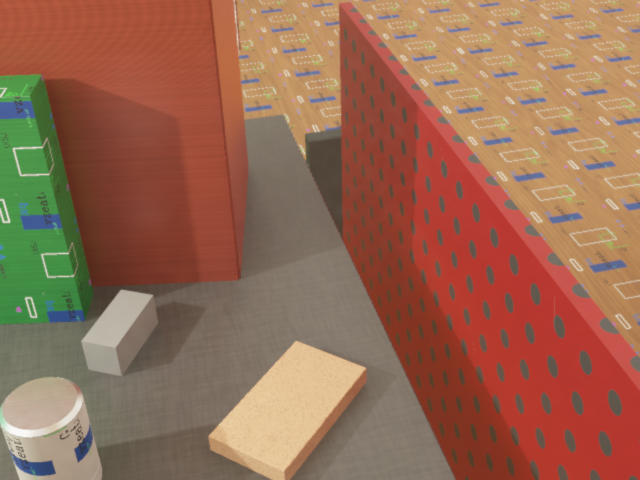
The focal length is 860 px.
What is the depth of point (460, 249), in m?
1.024
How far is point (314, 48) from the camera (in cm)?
385.6
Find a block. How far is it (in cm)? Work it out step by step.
Pixel: (120, 332)
Opposite edges: (93, 370), (145, 294)
Size in the image = √((145 - 93)² + (370 - 294)²) = 92 px
True size ≈ 10.5 cm
Distance = focal length × true size / size in the image = 860 × 10.5 / 92 = 98.2 cm
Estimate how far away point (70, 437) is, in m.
0.770
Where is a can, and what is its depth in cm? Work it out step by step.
Pixel: (50, 431)
Opposite edges: (8, 445), (89, 423)
Size in the image = √((89 - 8)² + (445 - 423)²) = 84 px
True size ≈ 7.2 cm
Distance = focal length × true size / size in the image = 860 × 7.2 / 84 = 73.7 cm
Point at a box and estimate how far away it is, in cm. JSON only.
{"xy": [288, 411], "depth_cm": 88.0}
